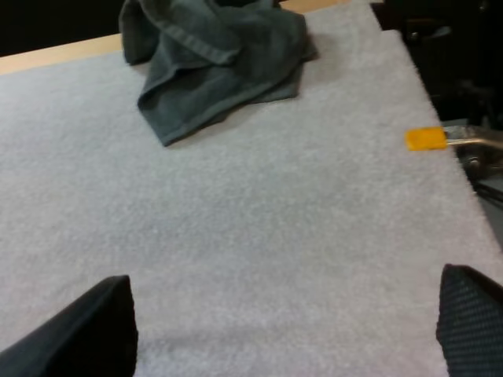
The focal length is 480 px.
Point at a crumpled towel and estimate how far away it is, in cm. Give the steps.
Pixel: (216, 64)
Endpoints: (148, 72), (306, 29)
Size in the image = √((306 - 148)² + (72 - 29)²) = 164 px
Real size ≈ 19.7 cm
Depth = focal length × real size / size in the image = 480 × 19.7 / 164 = 57.7 cm
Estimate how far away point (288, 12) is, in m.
0.594
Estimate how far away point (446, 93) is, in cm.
125.1
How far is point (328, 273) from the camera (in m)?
0.383
